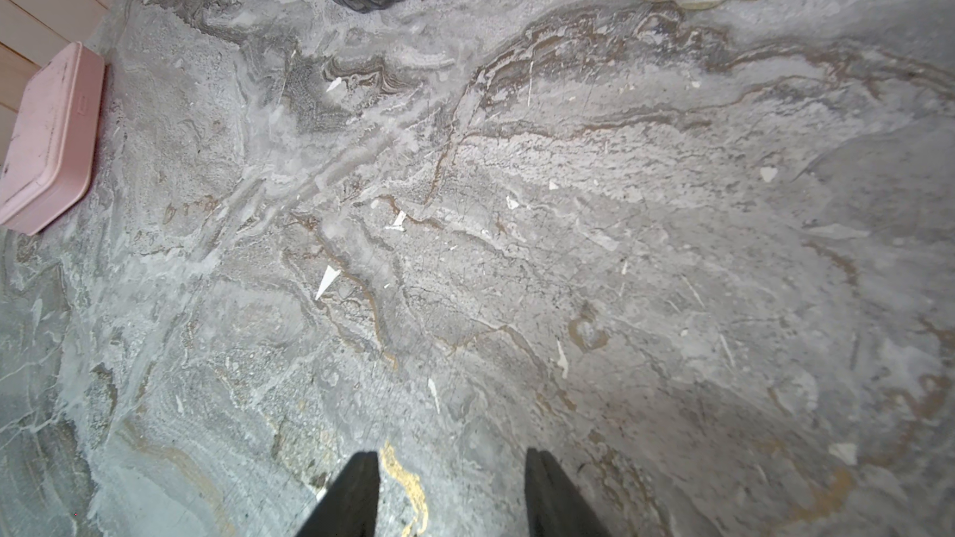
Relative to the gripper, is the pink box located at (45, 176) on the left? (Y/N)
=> Y
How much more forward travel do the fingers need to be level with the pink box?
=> 25.0 cm.
